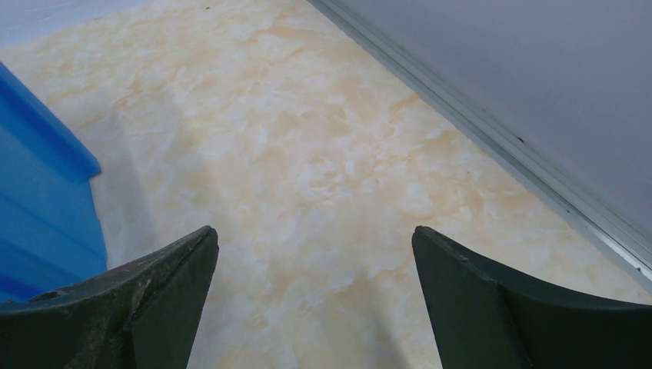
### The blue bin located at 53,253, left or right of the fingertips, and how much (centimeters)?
From here, 13.3 cm to the left.

